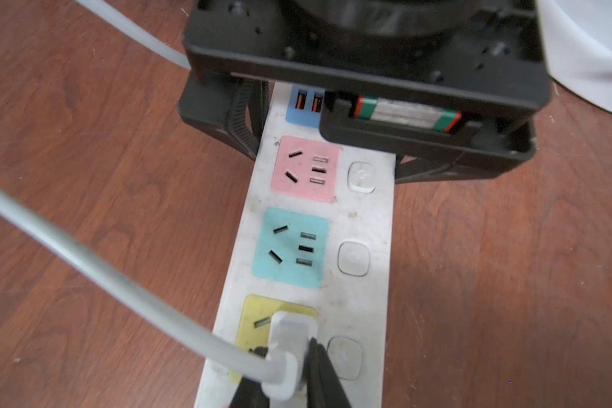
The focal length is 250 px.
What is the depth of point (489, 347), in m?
0.143
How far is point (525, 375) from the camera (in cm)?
13.9
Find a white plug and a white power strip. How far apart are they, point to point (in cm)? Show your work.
White plug: pixel (293, 327), depth ≈ 9.1 cm
White power strip: pixel (348, 301), depth ≈ 11.3 cm
Gap in the image plane ≈ 2.5 cm
Depth gap = 11.3 - 9.1 = 2.2 cm
Straight-line distance = sqrt(gap in the image plane^2 + depth gap^2) = sqrt(2.5^2 + 2.2^2) = 3.3 cm
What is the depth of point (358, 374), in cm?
10.5
